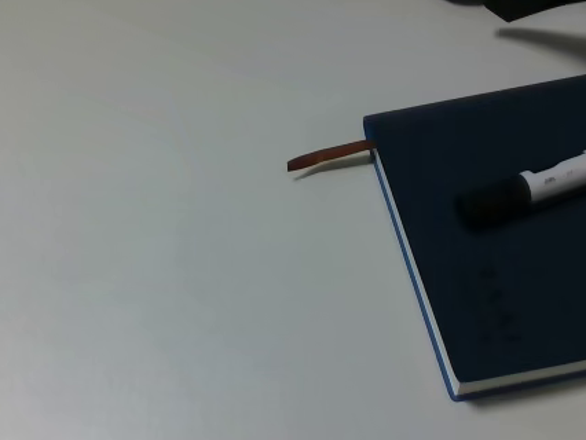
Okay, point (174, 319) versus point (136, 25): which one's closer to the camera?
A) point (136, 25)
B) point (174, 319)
B) point (174, 319)

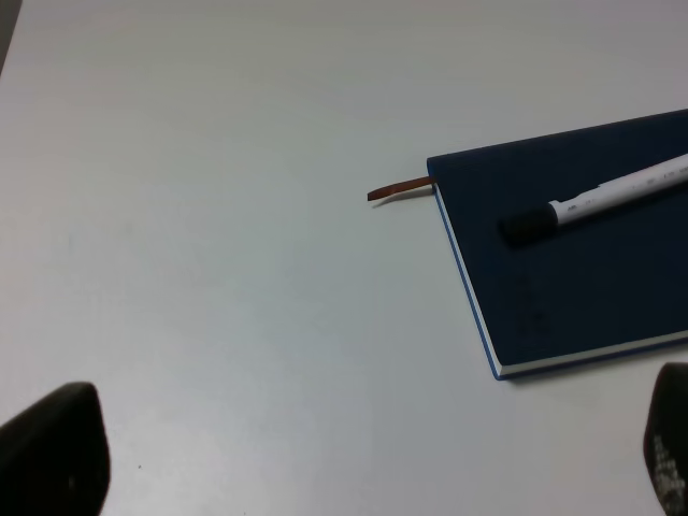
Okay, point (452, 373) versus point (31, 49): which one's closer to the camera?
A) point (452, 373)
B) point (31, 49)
A) point (452, 373)

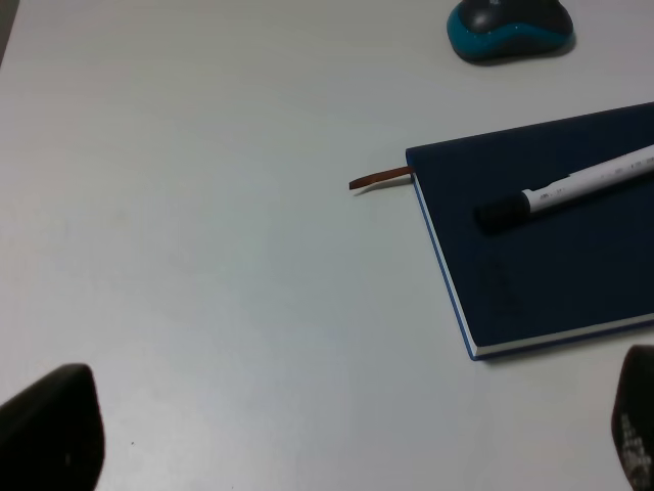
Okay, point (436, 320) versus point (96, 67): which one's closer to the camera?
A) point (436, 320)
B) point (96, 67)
A) point (436, 320)

